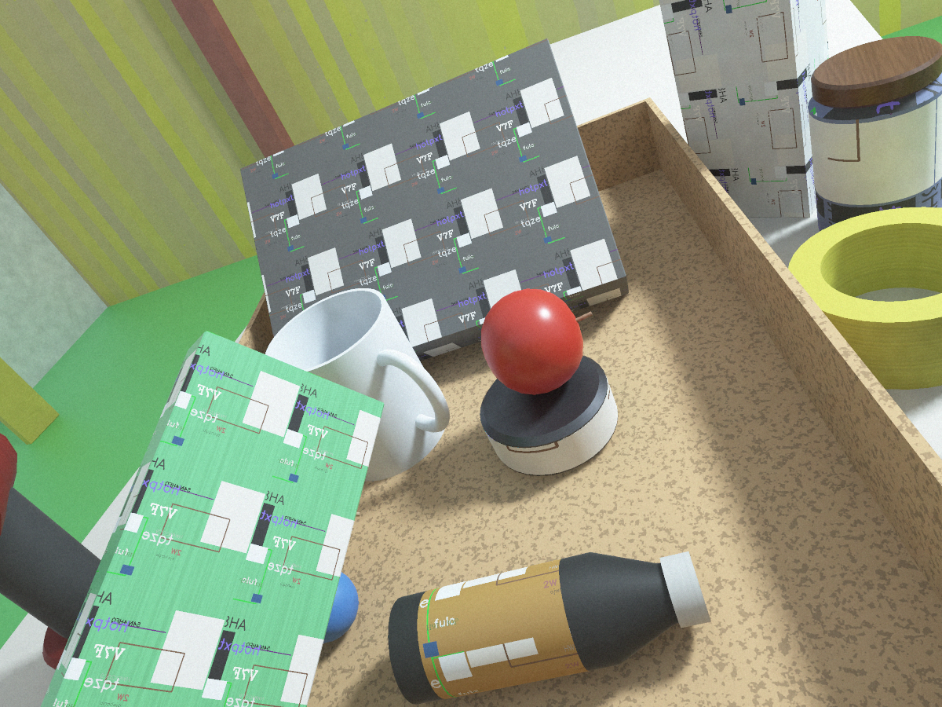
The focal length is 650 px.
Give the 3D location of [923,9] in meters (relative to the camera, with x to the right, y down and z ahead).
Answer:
(1.722, -1.310, 2.458)

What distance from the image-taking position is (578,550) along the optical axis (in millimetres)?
352

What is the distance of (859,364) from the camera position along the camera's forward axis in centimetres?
28.5

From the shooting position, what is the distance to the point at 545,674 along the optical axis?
284 mm

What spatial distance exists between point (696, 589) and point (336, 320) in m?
0.31

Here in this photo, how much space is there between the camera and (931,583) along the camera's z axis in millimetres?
271

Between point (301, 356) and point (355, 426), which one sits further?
point (301, 356)

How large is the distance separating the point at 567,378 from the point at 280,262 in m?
0.29

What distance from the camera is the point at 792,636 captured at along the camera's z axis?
27.9cm

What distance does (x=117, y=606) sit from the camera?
0.26 metres

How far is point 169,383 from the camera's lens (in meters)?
2.58

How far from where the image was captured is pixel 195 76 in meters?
2.83

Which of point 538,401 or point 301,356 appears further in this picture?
point 301,356

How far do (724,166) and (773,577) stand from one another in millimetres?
344

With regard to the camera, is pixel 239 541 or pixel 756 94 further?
pixel 756 94

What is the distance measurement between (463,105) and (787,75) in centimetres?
23.7

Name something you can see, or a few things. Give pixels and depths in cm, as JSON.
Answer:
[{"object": "can", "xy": [551, 423], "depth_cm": 38.5}, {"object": "box", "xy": [439, 206], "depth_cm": 51.4}]

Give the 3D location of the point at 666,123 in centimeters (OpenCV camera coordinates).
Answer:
(17.0, -20.0, 56.2)
